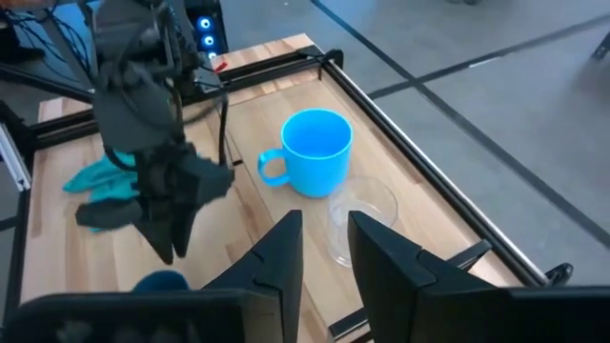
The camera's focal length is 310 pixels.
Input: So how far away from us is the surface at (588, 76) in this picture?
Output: Estimated at 87.7 in.
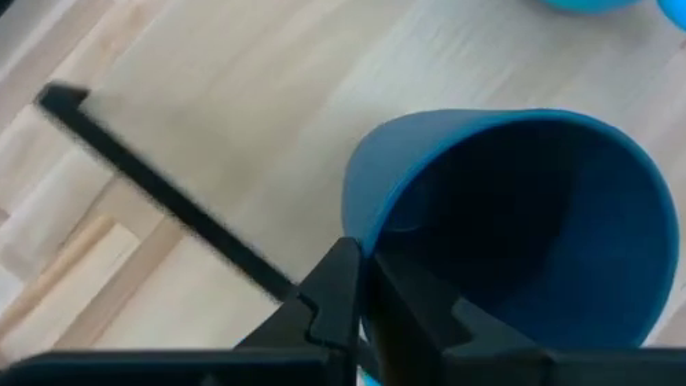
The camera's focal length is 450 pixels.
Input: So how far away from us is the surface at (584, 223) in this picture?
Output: Estimated at 5.3 in.
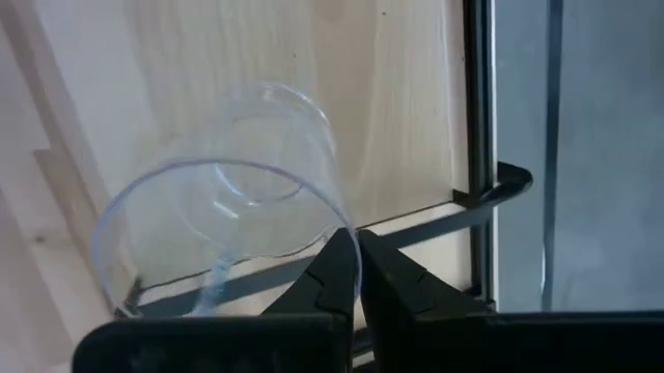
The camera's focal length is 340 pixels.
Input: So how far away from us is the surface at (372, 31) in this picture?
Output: Estimated at 7.2 in.
